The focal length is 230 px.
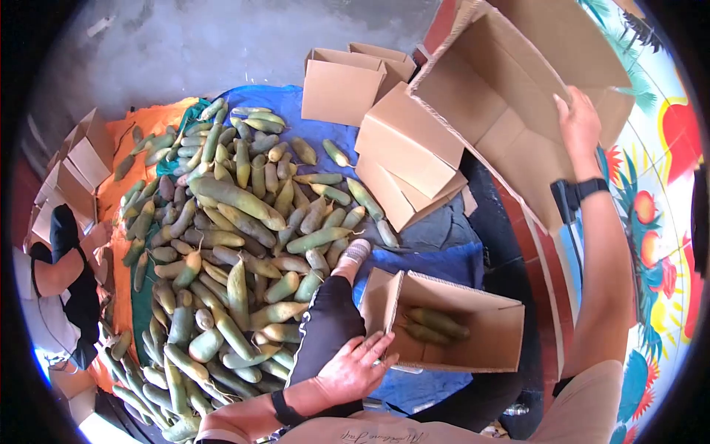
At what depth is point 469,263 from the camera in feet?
3.244

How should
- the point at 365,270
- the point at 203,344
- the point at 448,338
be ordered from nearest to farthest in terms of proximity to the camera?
the point at 203,344 < the point at 448,338 < the point at 365,270

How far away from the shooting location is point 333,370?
31.0 cm

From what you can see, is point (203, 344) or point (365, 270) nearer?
point (203, 344)

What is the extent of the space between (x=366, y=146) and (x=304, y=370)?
72.8 cm

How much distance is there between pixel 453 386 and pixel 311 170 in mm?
1133

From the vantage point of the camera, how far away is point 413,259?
90.9cm

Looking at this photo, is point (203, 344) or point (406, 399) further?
point (406, 399)

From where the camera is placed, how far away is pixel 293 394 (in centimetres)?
27.7

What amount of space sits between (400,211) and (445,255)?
0.315 meters

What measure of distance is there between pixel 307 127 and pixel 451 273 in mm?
989

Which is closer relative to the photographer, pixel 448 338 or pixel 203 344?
pixel 203 344

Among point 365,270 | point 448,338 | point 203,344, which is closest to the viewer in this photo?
point 203,344

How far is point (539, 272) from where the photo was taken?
1.928ft

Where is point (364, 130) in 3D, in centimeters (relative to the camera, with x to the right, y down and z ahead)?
(1.1, -31.1, 73.6)

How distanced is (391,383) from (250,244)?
0.715 meters

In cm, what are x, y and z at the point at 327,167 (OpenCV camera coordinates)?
(-14.9, -23.6, 98.3)

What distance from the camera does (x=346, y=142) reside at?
106.7cm

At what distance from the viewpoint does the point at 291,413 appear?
0.248 meters

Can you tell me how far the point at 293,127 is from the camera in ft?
3.432

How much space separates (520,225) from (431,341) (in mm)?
513

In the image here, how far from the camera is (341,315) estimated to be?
0.366m

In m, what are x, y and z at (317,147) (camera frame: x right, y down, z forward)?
(-0.208, -0.353, 1.036)
